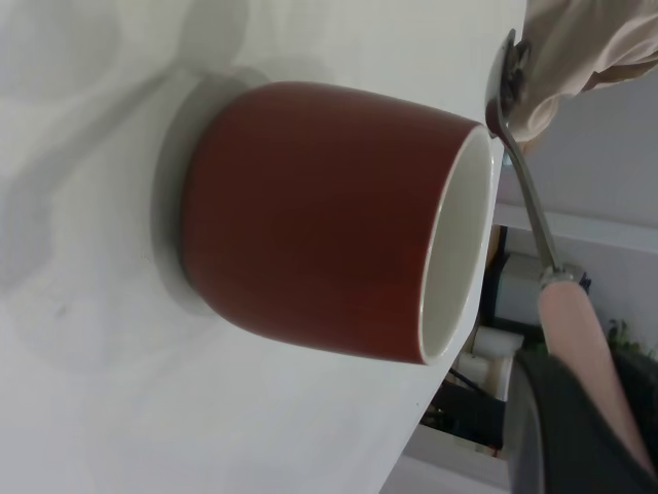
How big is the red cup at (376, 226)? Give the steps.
Actual span ≈ 11.7 cm
Edges: (185, 189), (483, 247)
Apparent span = sqrt((483 - 185)^2 + (247 - 189)^2) = 304 px
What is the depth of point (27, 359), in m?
0.17
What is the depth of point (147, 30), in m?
0.19
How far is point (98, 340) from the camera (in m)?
0.20
